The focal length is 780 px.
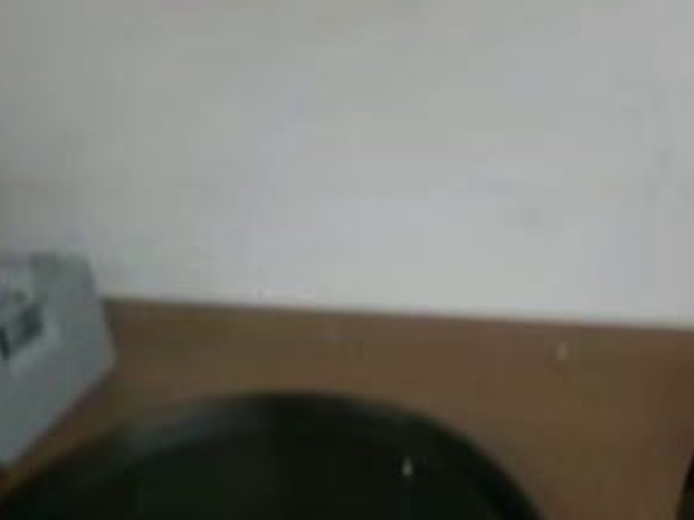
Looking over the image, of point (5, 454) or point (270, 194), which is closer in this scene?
point (5, 454)

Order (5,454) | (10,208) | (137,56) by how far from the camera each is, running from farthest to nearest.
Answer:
(10,208) → (137,56) → (5,454)

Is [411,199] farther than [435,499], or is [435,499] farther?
[411,199]

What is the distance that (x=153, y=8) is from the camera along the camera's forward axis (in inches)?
26.35

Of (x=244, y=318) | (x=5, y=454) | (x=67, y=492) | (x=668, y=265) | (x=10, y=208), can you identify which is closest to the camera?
(x=67, y=492)

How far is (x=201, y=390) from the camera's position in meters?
0.637

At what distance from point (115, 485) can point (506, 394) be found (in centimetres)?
28.7

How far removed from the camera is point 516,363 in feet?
2.052

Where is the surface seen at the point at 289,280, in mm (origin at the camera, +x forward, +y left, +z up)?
(754, 56, -19)

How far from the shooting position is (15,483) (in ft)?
1.817

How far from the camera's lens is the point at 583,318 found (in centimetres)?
67.7

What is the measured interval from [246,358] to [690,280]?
371 millimetres

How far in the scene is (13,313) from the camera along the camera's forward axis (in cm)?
58.7

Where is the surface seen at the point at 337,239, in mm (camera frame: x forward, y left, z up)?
(718, 10, 20)

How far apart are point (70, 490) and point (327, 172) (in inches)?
13.04

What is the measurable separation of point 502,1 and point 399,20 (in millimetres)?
82

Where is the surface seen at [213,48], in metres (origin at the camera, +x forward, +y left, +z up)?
(0.670, 0.119, 0.187)

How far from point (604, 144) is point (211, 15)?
0.345m

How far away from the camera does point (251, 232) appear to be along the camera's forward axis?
743mm

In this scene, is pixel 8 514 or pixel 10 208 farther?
pixel 10 208

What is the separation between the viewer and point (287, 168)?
70.1 centimetres

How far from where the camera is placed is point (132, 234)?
788 mm

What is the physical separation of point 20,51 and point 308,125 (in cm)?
30.4
